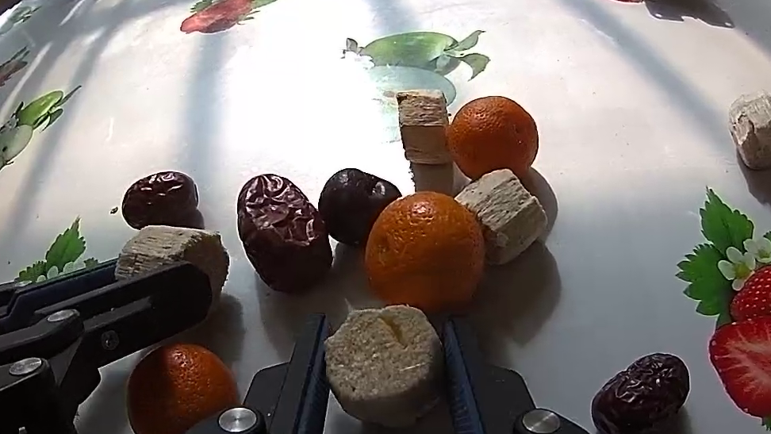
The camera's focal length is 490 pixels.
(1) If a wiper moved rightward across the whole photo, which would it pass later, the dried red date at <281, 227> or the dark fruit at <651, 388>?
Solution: the dark fruit
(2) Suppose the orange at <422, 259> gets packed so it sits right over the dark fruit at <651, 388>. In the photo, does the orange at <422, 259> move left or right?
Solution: right
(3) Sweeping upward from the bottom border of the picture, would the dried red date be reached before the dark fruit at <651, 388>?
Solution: no
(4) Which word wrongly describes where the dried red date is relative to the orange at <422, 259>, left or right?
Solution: right
